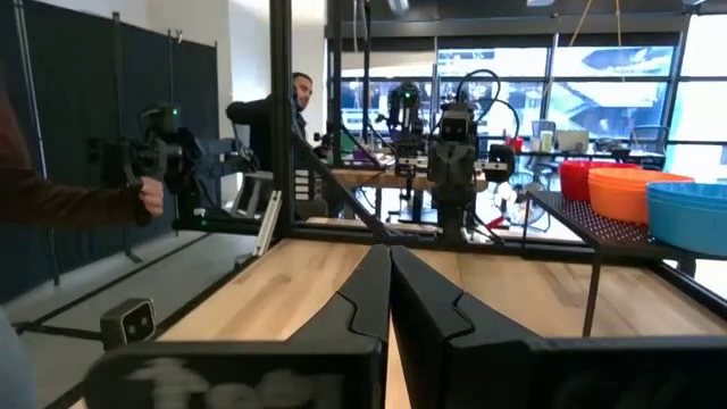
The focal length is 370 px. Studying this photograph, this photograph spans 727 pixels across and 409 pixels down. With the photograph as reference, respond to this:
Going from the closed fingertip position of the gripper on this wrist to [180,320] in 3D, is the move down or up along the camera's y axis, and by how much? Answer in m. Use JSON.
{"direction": "down", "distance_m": 0.137}

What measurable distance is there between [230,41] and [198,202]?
3117mm

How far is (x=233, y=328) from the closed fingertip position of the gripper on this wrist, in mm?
421

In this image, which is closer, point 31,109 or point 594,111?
point 31,109

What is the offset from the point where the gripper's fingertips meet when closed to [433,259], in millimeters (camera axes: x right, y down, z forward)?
(129, 93, 607)

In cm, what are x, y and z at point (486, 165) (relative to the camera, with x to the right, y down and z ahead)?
(20.3, -6.0, 59.9)

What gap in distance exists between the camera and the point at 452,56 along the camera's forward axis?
14.767ft

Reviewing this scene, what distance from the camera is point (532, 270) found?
66.6cm

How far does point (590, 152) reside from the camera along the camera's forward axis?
411.0 centimetres

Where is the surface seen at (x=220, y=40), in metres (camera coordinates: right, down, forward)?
(-1.323, -1.524, 3.468)

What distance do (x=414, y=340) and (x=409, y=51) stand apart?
4.952m

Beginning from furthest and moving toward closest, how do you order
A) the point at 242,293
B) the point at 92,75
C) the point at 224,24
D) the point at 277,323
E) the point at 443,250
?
1. the point at 224,24
2. the point at 92,75
3. the point at 443,250
4. the point at 242,293
5. the point at 277,323

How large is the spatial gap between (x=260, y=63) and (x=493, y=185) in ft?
12.274

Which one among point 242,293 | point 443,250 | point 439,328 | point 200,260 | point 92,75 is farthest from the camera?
point 200,260

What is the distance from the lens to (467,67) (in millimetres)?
4490

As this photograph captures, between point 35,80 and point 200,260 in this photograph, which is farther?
point 200,260

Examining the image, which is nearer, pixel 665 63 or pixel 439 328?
pixel 439 328

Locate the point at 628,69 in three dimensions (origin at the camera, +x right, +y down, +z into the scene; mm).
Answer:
(3031, -1497, 4149)

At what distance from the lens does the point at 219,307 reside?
51.7 centimetres

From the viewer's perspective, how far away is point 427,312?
2.74 inches

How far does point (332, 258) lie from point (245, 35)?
357.9 cm

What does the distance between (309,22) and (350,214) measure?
396.4 cm

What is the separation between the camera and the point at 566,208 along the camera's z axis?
560mm

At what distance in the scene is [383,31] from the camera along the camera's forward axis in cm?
463.1

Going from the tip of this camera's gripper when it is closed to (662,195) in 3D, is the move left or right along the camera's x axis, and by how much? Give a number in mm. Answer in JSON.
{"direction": "right", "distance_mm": 304}

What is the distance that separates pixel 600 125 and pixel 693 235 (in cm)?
473.5

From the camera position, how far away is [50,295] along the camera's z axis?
7.401 ft
